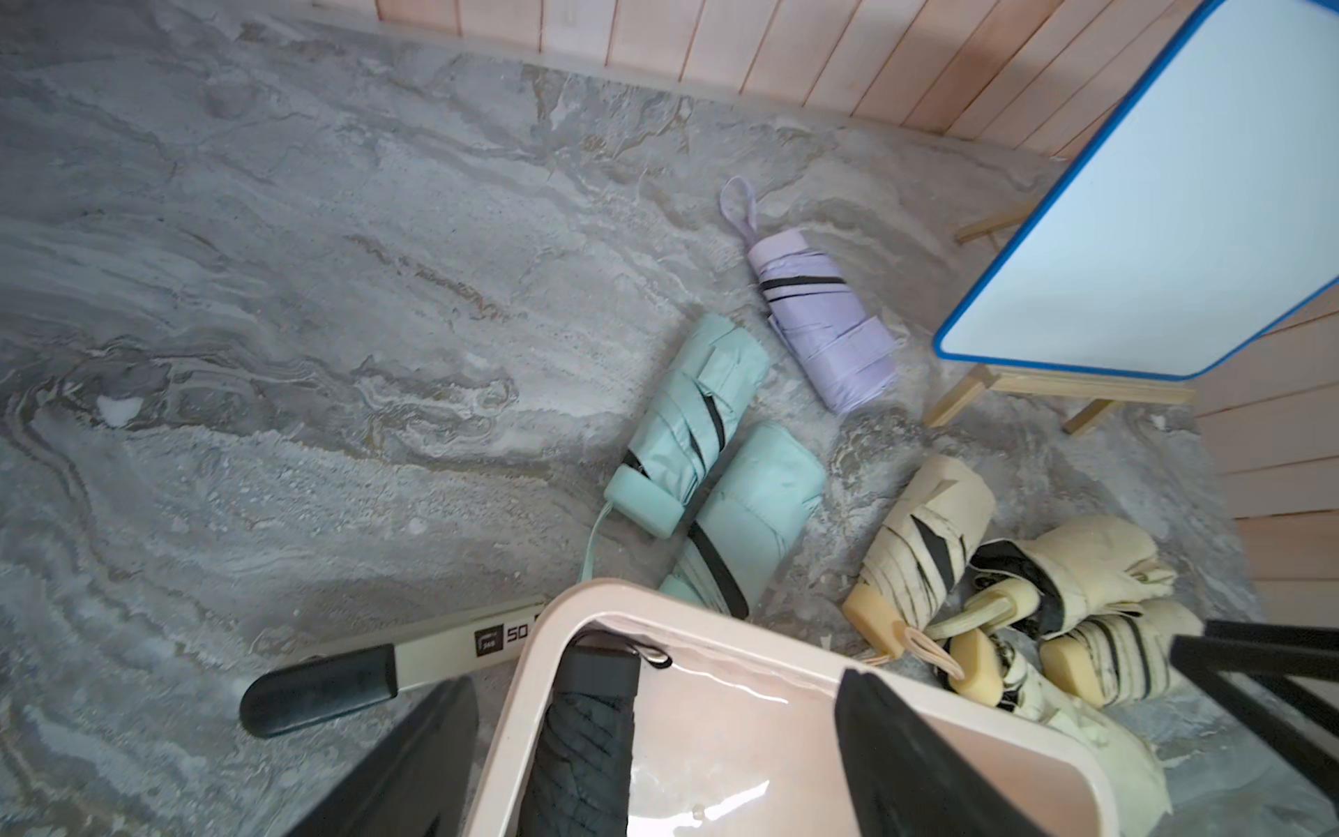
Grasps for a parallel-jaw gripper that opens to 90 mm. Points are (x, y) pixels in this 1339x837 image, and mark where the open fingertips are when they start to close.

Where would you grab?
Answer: [[624, 418], [711, 486]]

